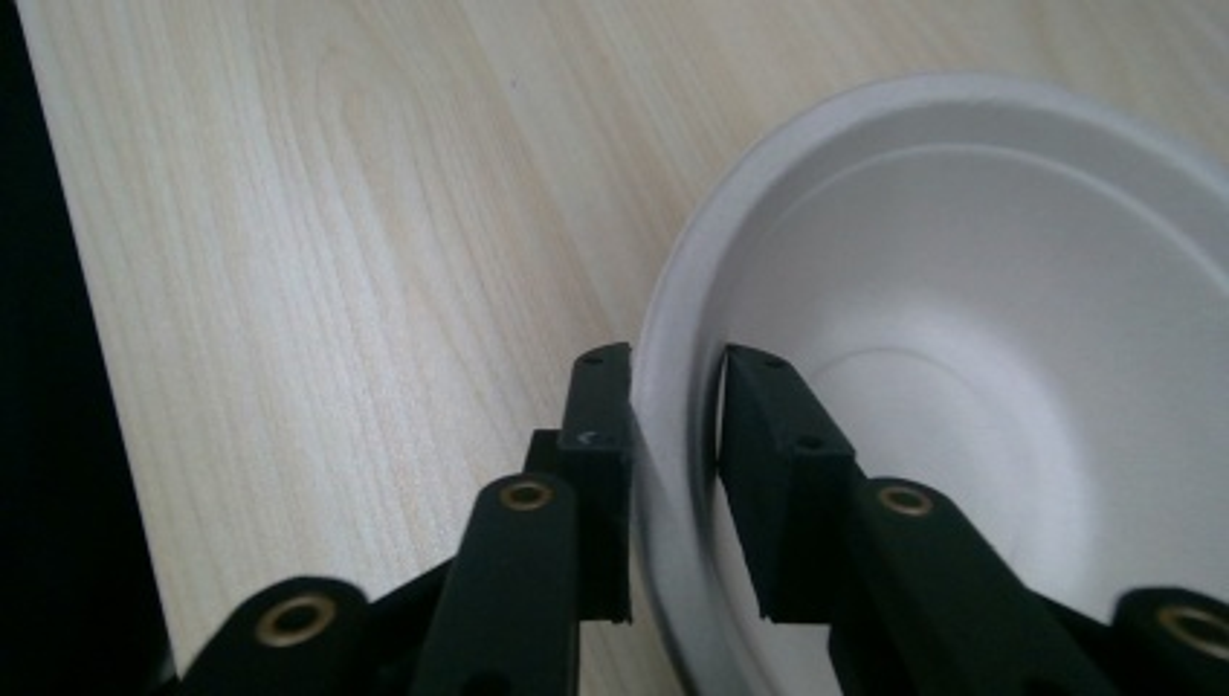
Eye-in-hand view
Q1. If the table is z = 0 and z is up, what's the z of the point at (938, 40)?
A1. Its height is 0.0 cm.

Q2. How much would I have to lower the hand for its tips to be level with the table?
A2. The tips are 2.6 cm up.

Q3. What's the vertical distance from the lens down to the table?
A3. It's 13.6 cm up.

